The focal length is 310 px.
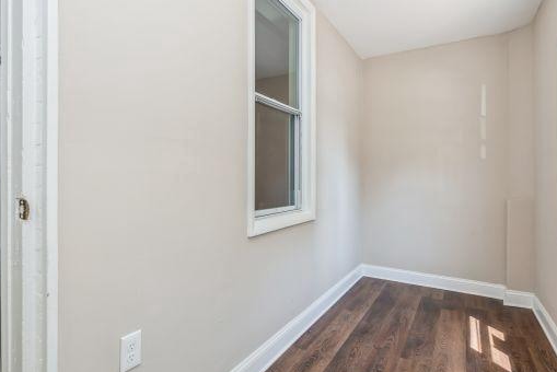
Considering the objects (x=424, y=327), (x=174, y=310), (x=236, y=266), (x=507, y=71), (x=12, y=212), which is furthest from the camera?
(x=507, y=71)

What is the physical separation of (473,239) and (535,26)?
1.96 m

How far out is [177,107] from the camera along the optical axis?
1.32 meters

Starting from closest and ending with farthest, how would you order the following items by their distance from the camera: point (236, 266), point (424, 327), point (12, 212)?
point (12, 212)
point (236, 266)
point (424, 327)

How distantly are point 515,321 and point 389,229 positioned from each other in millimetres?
1342

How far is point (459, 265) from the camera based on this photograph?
3.12 meters

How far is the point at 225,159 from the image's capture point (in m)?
1.60

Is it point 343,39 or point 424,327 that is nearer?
point 424,327

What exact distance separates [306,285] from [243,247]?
35.7 inches

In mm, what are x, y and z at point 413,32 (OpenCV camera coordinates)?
(1285, -1468, 2899)

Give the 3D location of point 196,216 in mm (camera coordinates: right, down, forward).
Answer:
(-375, 136, 1427)

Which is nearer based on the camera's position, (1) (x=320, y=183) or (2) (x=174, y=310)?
(2) (x=174, y=310)

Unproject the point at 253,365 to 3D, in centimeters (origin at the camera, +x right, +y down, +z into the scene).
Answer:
(-14, 104, 181)

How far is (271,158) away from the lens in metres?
2.15

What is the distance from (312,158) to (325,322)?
1331 millimetres

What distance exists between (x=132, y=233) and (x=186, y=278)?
354 millimetres

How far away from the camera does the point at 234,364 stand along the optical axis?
1.69 metres

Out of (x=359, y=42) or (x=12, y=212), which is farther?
(x=359, y=42)

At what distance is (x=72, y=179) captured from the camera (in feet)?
3.24

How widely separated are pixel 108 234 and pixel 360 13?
257 centimetres

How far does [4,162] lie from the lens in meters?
0.95

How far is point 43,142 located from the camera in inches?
36.3

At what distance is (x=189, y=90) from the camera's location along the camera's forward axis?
1378mm
